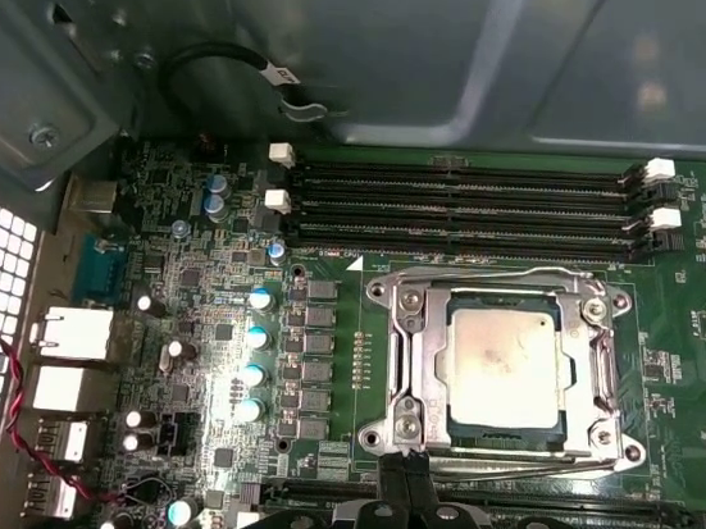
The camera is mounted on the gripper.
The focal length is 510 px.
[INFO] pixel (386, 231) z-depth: 20.7 cm
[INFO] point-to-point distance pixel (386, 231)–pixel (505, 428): 8.7 cm
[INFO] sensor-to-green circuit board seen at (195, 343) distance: 19.5 cm
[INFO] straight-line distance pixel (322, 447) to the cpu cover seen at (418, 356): 4.8 cm
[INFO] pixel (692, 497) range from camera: 17.8 cm
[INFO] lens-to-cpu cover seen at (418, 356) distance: 18.7 cm
